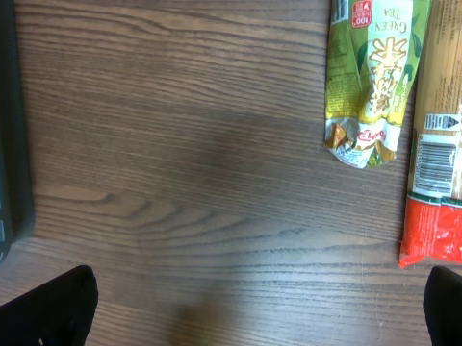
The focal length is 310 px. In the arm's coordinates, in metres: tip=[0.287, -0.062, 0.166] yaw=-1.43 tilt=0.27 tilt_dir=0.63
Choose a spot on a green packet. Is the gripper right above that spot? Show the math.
Green packet: pixel (376, 32)
Spot straight below the gripper: (281, 169)
Gap right in the image ≈ 0.056 m
Gap up in the image ≈ 0.098 m
Image right, in the arm's axes = (cos(yaw), sin(yaw)) = (cos(-1.43), sin(-1.43)) = (0.140, -0.990)
Image up, in the arm's axes = (-sin(yaw), cos(yaw)) = (0.990, 0.140)
Move = gap right × image right + gap up × image up = 0.056 × (0.140, -0.990) + 0.098 × (0.990, 0.140) = (0.105, -0.042) m
Goal = tip + move = (0.287, -0.062) + (0.105, -0.042) = (0.392, -0.104) m
Length of the move = √(0.105² + (-0.042)²) = 0.113 m
Lined up (within 0.02 m)? 0.113 ≥ 0.02, so no
